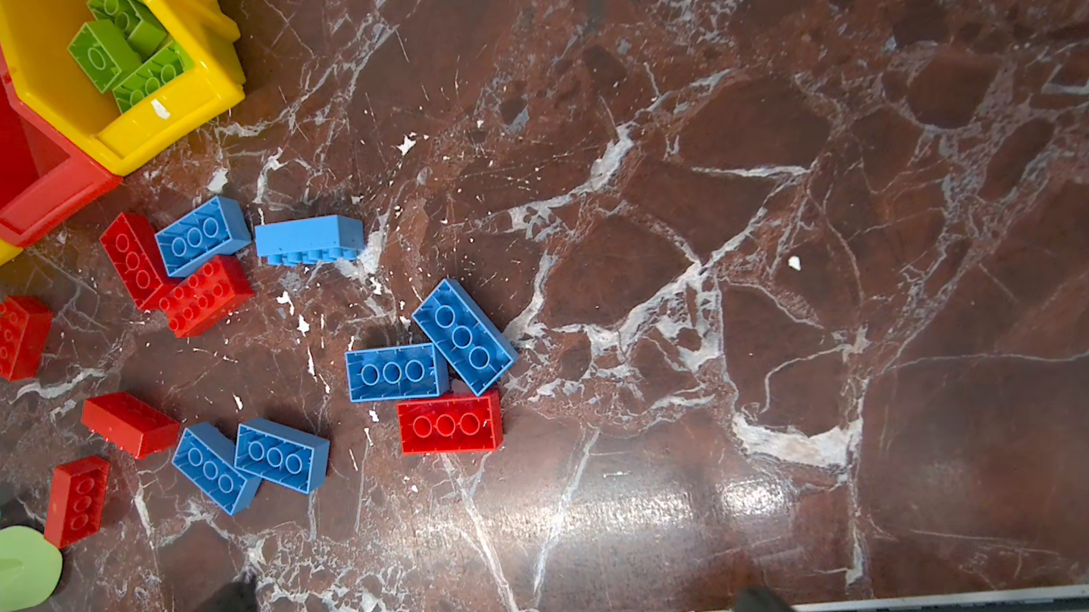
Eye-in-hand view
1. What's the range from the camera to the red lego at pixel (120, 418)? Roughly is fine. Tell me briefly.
It's roughly 375 mm from the lens.
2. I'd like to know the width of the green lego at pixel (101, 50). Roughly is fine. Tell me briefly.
39 mm wide.
